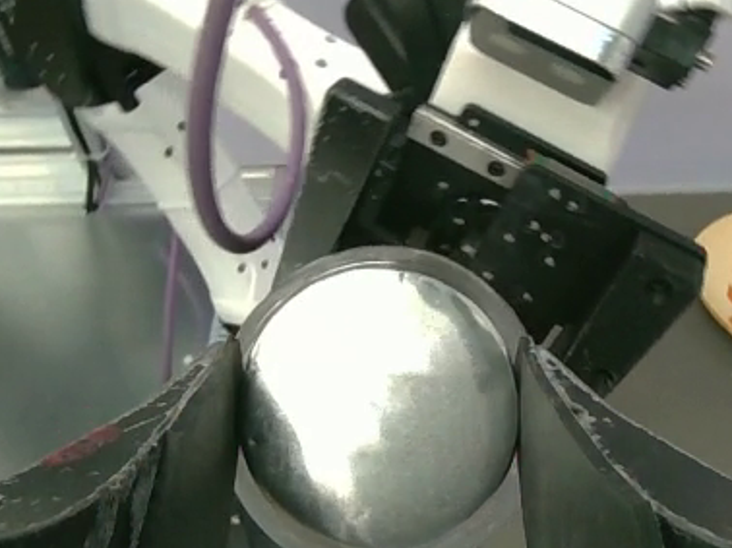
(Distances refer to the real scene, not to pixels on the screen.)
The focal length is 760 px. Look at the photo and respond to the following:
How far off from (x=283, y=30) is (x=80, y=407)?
47.1 cm

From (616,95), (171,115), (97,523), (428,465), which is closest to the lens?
(97,523)

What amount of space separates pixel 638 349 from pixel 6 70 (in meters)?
1.02

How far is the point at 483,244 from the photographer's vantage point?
23.8 centimetres

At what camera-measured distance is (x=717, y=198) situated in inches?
33.31

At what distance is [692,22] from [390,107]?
8.4 cm

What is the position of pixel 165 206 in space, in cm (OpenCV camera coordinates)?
(-14.1, -4.8, 54.4)

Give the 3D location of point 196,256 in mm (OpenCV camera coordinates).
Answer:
(-125, -13, 571)

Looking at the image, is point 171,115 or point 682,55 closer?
point 682,55

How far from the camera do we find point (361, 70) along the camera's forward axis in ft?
1.22

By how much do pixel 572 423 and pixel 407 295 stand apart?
1.87 inches

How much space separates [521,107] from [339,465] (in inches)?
5.25

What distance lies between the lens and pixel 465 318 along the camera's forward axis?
14.3 centimetres

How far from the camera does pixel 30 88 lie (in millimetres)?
1044

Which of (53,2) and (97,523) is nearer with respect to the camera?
(97,523)

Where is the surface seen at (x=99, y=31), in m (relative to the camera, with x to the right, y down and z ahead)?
(-0.150, -0.137, 0.431)

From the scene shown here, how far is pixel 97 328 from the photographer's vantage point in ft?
2.56

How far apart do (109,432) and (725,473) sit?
0.65 metres

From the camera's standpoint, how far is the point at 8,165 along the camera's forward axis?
3.116 feet

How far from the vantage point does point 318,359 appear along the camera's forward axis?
0.14 metres

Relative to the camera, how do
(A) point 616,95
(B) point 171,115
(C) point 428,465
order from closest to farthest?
(C) point 428,465
(A) point 616,95
(B) point 171,115

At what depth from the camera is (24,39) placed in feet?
1.53
